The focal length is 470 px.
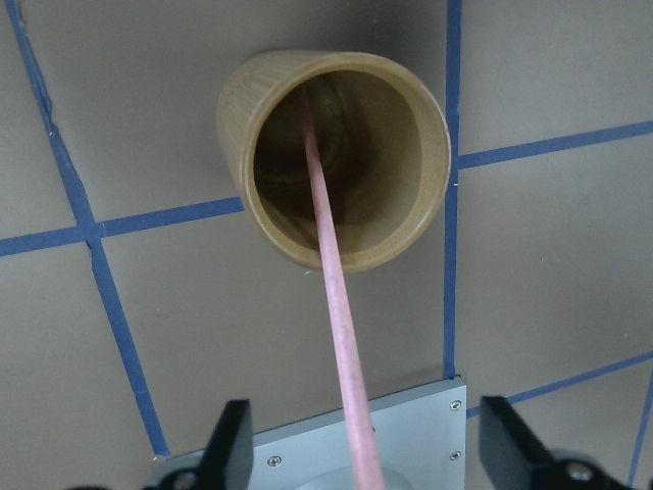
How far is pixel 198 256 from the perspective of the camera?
0.30 metres

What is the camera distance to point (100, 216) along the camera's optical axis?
275 millimetres

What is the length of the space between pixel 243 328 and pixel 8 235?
15.1cm

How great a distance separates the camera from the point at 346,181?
0.817 ft

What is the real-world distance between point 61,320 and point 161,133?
133 millimetres

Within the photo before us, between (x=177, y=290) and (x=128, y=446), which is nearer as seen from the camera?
(x=177, y=290)

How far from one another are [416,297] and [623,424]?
0.32m

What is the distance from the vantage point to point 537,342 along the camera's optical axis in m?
0.41

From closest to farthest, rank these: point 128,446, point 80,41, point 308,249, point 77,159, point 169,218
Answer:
1. point 308,249
2. point 80,41
3. point 77,159
4. point 169,218
5. point 128,446

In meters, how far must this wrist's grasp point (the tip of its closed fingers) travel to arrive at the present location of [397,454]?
0.28

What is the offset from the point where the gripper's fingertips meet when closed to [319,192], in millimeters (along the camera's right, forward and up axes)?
(-16, 39, 81)

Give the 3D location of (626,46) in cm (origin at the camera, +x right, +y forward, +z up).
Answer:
(20.6, 32.7, 13.7)

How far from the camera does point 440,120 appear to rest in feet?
0.57

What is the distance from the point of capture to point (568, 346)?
0.43m

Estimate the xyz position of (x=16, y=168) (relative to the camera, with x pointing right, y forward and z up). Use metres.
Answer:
(-0.170, 0.253, 0.039)

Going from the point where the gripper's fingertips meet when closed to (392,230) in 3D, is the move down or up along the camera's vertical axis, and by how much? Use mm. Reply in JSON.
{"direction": "up", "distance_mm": 65}

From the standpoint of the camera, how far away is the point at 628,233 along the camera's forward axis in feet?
1.29

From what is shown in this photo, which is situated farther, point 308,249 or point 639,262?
point 639,262

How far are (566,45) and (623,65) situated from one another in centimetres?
5.3

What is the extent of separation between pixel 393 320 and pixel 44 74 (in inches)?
10.70

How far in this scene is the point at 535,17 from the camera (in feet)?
0.99

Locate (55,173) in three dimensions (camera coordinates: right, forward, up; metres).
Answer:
(-0.153, 0.259, 0.038)

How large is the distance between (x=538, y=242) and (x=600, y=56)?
0.14m

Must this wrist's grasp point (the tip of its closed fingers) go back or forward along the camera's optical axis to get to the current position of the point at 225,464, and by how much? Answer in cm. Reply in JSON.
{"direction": "back", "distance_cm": 4.8}

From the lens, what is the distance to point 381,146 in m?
0.22

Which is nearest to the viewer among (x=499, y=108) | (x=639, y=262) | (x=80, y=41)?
(x=80, y=41)

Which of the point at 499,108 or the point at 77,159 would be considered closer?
the point at 77,159
